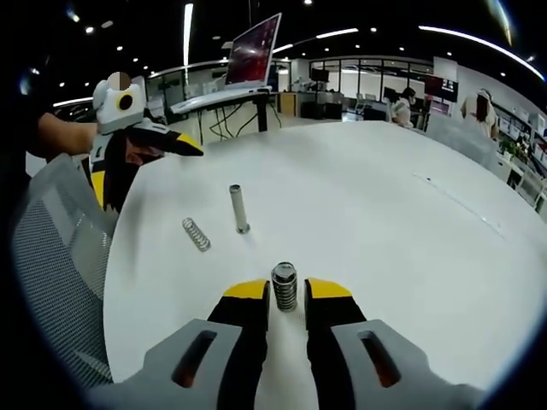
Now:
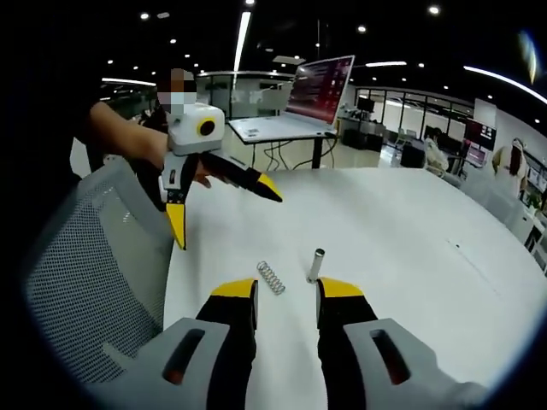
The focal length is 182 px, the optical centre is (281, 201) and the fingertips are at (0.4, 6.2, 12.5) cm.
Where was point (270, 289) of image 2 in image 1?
[195, 246]
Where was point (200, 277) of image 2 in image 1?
[140, 245]
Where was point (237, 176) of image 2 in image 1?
[159, 142]
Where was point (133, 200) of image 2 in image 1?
[77, 190]
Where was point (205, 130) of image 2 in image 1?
[124, 104]
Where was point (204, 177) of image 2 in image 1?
[136, 155]
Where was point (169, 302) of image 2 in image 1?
[111, 275]
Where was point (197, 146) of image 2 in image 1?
[119, 122]
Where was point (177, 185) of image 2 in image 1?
[101, 157]
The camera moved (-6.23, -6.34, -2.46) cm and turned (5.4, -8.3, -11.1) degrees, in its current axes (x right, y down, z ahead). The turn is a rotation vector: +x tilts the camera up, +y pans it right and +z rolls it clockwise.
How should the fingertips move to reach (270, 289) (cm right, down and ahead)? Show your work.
In image 1: (195, 246)
Lens distortion: too large to triangulate
Depth by eye: about 21.9 cm
Right of the camera: about -1.4 cm
Down from the camera: about 11.7 cm
Offset = (right, down, depth) - fingertips = (-1.4, 11.7, 21.9) - (0.4, 6.2, 12.5) = (-1.8, 5.5, 9.4) cm
Between the fingers? no
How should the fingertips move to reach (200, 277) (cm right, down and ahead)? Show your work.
In image 1: (140, 245)
Lens distortion: too large to triangulate
Depth by eye: about 22.4 cm
Right of the camera: about -11.4 cm
Down from the camera: about 10.8 cm
Offset = (right, down, depth) - fingertips = (-11.4, 10.8, 22.4) - (0.4, 6.2, 12.5) = (-11.8, 4.6, 9.9) cm
Between the fingers? no
